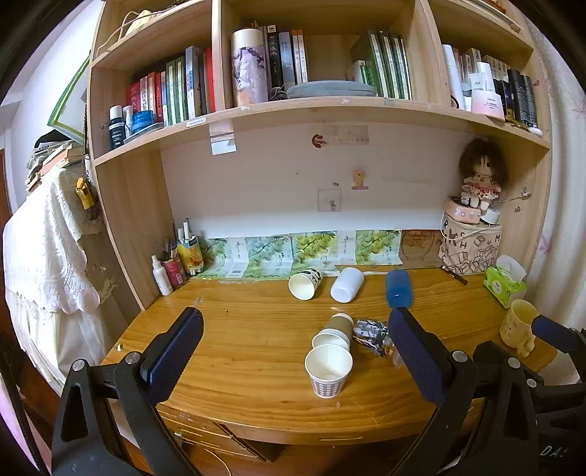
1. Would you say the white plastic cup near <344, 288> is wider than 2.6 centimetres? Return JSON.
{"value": true}
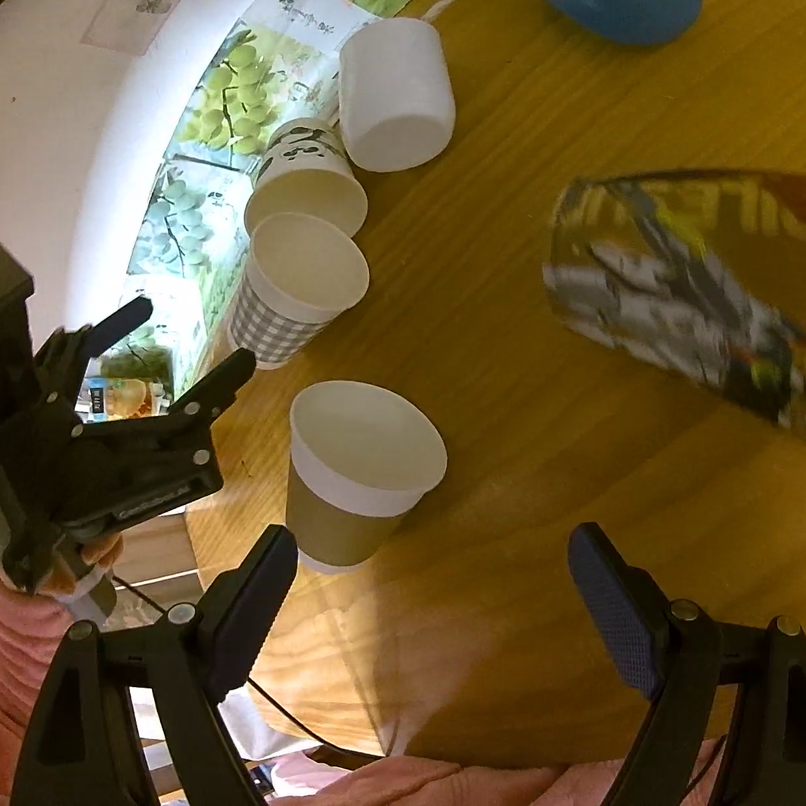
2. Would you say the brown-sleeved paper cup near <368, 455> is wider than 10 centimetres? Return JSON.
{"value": false}
